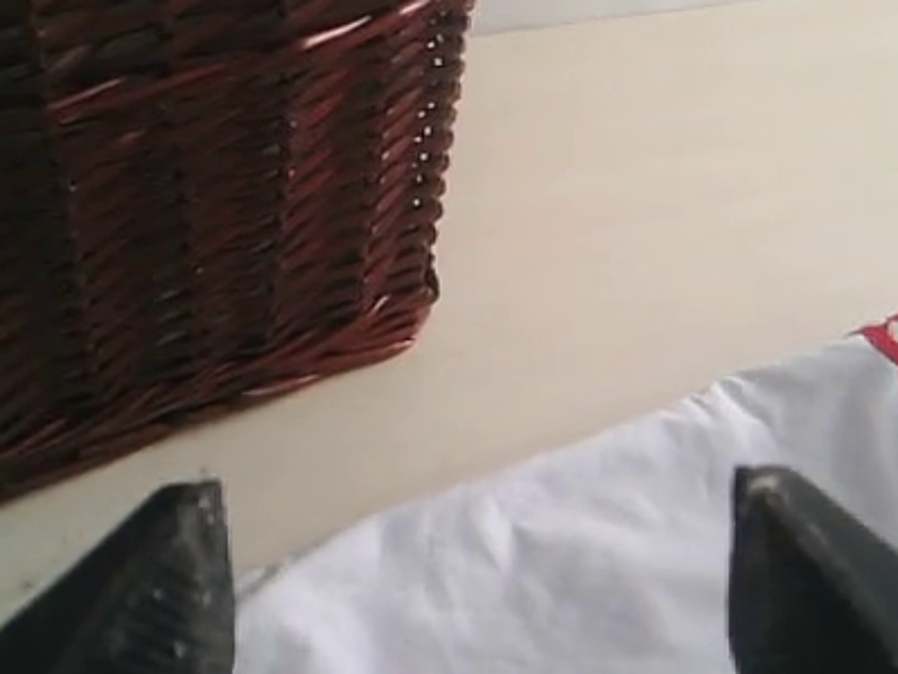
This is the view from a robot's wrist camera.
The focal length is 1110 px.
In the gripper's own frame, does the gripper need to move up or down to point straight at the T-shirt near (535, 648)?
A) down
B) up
A
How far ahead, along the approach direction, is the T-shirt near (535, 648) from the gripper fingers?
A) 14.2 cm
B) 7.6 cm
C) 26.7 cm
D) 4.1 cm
C
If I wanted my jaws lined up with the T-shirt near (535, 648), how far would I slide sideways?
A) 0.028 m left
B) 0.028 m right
B
